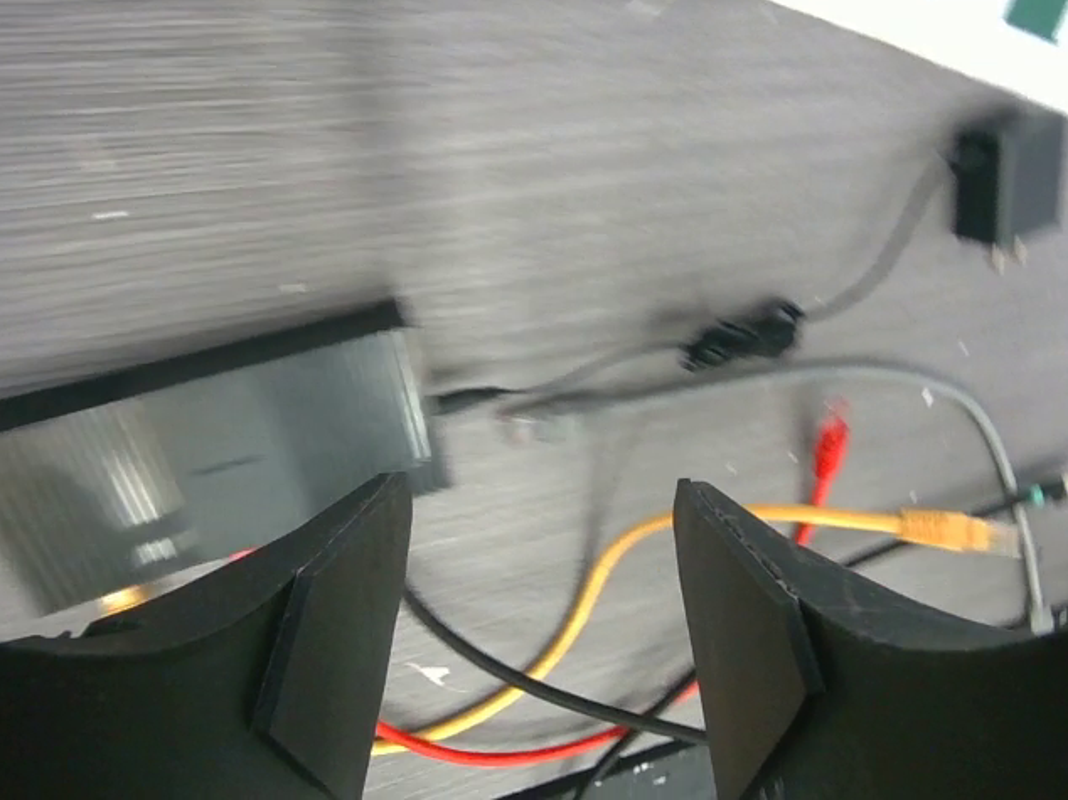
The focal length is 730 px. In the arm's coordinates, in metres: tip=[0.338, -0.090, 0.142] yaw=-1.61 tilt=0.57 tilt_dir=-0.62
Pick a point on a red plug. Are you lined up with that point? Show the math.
Red plug: at (833, 442)
Where the gripper would land: (421, 313)
Error right in the picture ≈ 0.184 m
Error up in the picture ≈ -0.077 m
Picture right, in the arm's axes = (cos(yaw), sin(yaw)) = (cos(-1.61), sin(-1.61)) = (-0.039, -0.999)
Picture up, in the arm's axes = (-sin(yaw), cos(yaw)) = (0.999, -0.039)
Move = error right × picture right + error up × picture up = 0.184 × (-0.039, -0.999) + (-0.077) × (0.999, -0.039) = (-0.084, -0.181) m
Goal = tip + move = (0.338, -0.090) + (-0.084, -0.181) = (0.254, -0.271) m
Length of the move = √((-0.084)² + (-0.181)²) = 0.200 m
Lined up (within 0.02 m)? 0.200 ≥ 0.02, so no
